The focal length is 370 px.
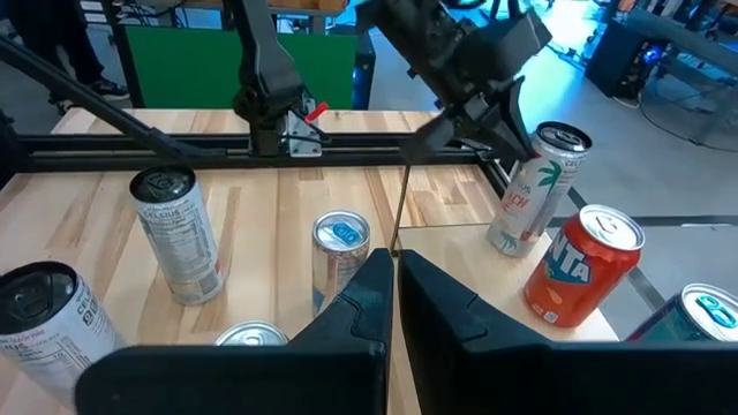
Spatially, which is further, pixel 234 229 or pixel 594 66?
pixel 594 66

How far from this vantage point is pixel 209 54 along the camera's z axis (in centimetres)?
140.6

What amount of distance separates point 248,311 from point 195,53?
4.280ft

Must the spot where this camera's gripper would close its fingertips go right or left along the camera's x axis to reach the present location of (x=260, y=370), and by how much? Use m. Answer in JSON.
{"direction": "left", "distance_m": 0.021}

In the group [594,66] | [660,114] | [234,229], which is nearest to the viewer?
[234,229]

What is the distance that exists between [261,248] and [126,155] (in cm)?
28.4

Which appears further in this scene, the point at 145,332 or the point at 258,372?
the point at 145,332

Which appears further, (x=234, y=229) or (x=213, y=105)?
(x=213, y=105)

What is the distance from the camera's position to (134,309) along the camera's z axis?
0.40 metres

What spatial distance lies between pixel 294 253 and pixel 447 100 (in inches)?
10.55

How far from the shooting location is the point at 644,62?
2.86 meters

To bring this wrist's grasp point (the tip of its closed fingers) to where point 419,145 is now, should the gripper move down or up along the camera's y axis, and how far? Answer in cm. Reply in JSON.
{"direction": "up", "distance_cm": 6.8}

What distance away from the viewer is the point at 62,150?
57.6 centimetres

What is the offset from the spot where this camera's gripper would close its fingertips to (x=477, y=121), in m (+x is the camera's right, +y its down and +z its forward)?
(0.090, -0.092, 0.228)

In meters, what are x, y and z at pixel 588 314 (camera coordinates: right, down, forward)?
(0.217, 0.108, 0.363)

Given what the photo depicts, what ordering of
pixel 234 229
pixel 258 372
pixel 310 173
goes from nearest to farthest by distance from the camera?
pixel 258 372 < pixel 234 229 < pixel 310 173

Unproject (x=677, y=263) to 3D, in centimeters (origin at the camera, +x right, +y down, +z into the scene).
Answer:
(144.7, 28.1, 172.4)

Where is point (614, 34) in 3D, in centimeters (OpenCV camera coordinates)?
(200.1, -136.9, 299.7)

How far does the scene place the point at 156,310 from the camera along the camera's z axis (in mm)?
405

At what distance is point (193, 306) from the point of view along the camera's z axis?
0.41 m

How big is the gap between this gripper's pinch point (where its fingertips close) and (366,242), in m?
0.22

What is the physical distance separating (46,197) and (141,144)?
0.473 feet

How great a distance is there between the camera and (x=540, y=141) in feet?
1.20

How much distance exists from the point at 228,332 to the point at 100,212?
14.07 inches

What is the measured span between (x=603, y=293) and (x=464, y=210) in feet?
0.84

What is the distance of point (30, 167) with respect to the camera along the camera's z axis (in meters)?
0.54

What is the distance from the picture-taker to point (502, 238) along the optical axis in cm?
44.8
